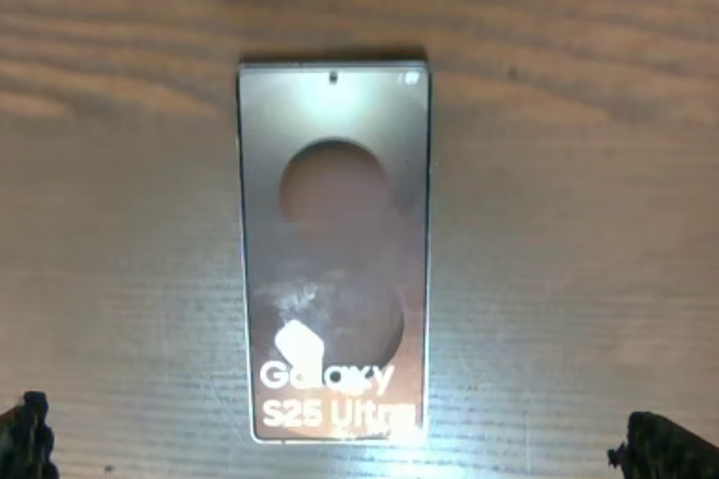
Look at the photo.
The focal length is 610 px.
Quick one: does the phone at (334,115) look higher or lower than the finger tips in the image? higher
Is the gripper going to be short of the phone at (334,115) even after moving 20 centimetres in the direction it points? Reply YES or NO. NO
